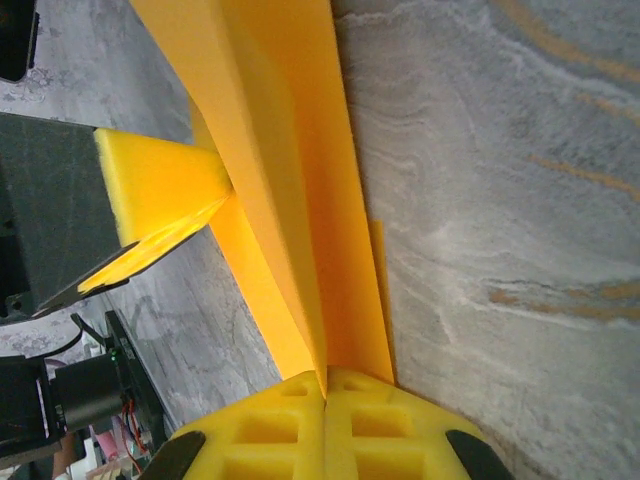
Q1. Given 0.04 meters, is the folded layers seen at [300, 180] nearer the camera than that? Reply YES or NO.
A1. NO

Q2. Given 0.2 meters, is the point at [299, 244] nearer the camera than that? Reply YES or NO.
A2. YES

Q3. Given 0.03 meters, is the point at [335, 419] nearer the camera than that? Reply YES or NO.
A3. NO

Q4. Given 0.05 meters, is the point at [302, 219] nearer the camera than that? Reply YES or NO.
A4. NO

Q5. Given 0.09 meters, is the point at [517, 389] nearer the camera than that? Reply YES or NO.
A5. YES

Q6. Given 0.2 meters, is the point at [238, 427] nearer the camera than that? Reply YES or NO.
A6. YES

